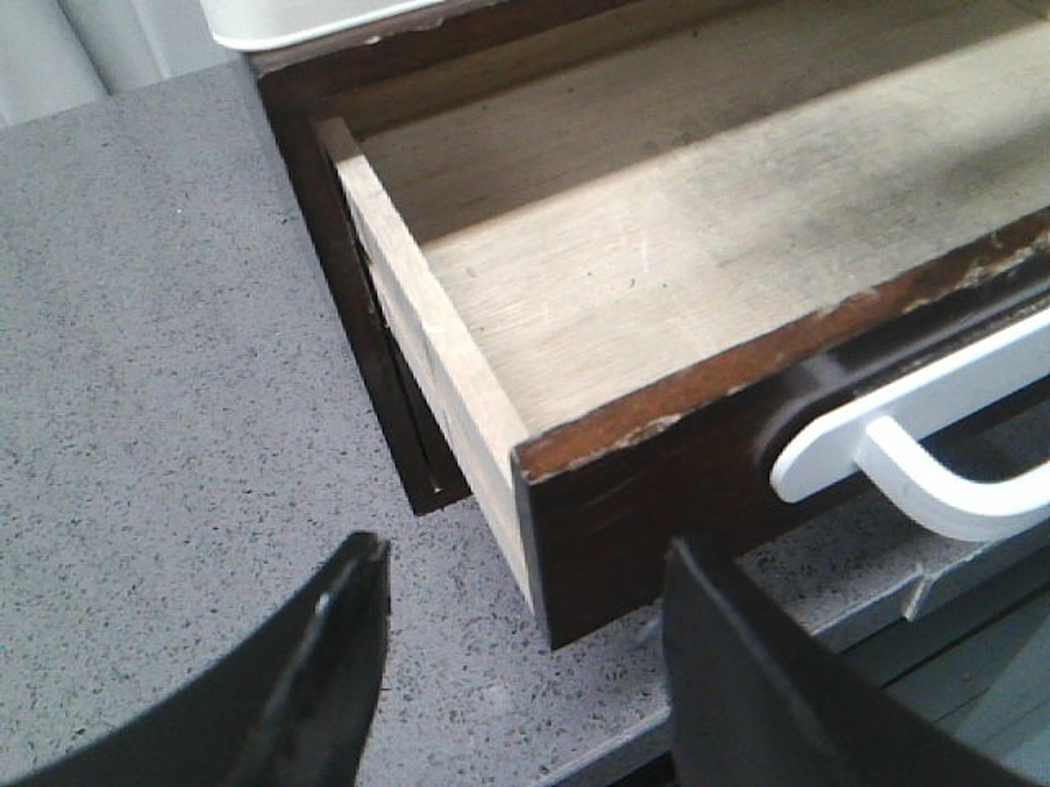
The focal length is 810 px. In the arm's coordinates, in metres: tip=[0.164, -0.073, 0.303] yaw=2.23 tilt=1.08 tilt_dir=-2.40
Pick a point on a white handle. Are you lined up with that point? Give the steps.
White handle: at (873, 433)
Spot straight below the gripper: below the image
Offset right in the image ≈ 0.069 m
Offset up in the image ≈ 0.049 m
Image right, in the arm's axes = (cos(yaw), sin(yaw)) = (cos(2.23), sin(2.23)) = (-0.612, 0.790)
Image up, in the arm's axes = (-sin(yaw), cos(yaw)) = (-0.790, -0.612)
Move = offset right · image right + offset up · image up = 0.069 · (-0.612, 0.790) + 0.049 · (-0.790, -0.612) = (-0.081, 0.025) m
Goal = tip + move = (0.164, -0.073) + (-0.081, 0.025) = (0.083, -0.048) m
Distance to move = √((-0.081)² + 0.025²) = 0.085 m
Lined up (within 0.02 m)? 0.085 ≥ 0.02, so no
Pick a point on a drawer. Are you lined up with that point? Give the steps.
Drawer: at (658, 228)
Spot straight below the gripper: below the image
Offset right in the image ≈ 0.038 m
Offset up in the image ≈ 0.173 m
Image right, in the arm's axes = (cos(yaw), sin(yaw)) = (cos(2.23), sin(2.23)) = (-0.612, 0.790)
Image up, in the arm's axes = (-sin(yaw), cos(yaw)) = (-0.790, -0.612)
Move = offset right · image right + offset up · image up = 0.038 · (-0.612, 0.790) + 0.173 · (-0.790, -0.612) = (-0.160, -0.076) m
Goal = tip + move = (0.164, -0.073) + (-0.160, -0.076) = (0.004, -0.149) m
Distance to move = √((-0.160)² + (-0.076)²) = 0.177 m
Lined up (within 0.02 m)? 0.177 ≥ 0.02, so no
